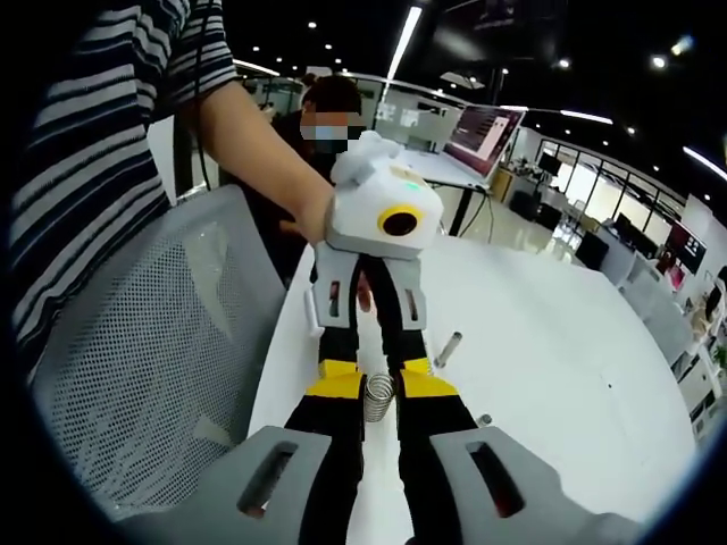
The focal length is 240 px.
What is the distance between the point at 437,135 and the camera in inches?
178.29

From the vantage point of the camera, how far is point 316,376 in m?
0.24

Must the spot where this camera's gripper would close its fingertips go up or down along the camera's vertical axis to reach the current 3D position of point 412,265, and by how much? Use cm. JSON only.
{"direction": "up", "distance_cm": 6.5}

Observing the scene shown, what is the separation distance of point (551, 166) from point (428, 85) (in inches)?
125.16

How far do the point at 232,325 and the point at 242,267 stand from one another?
0.234 feet

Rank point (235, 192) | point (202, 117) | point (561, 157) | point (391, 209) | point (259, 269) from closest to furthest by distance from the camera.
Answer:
point (391, 209)
point (202, 117)
point (235, 192)
point (259, 269)
point (561, 157)

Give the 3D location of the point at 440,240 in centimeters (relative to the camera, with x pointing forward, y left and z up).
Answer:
(59.1, -16.8, 7.4)

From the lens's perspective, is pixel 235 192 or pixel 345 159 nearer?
pixel 345 159

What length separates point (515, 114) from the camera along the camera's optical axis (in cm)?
46.2

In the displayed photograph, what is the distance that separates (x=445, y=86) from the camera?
408.5 cm

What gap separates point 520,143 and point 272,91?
18.663 ft

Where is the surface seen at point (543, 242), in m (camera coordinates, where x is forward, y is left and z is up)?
(3.361, -2.904, 0.462)

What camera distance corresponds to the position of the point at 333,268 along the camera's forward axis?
0.17 meters

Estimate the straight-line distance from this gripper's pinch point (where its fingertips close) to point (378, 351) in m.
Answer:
0.17

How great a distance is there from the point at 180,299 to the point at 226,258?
3.11 inches

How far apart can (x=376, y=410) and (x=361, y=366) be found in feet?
0.50

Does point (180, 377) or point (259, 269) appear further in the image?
point (259, 269)

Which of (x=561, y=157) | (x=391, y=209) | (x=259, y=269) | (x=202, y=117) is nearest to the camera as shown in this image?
(x=391, y=209)

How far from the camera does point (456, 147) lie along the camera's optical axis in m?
0.72

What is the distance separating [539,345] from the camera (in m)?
0.33

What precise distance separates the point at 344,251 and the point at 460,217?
77.3 centimetres

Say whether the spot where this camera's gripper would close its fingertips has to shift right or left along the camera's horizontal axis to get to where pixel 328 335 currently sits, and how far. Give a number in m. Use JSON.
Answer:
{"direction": "left", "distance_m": 0.033}

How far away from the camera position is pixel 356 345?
0.15m

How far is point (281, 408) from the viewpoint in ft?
0.65

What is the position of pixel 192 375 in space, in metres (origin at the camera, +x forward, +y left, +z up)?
(0.158, 0.166, -0.097)

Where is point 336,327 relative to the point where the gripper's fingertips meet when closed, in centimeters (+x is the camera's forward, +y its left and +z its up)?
(2.7, 2.8, 2.4)
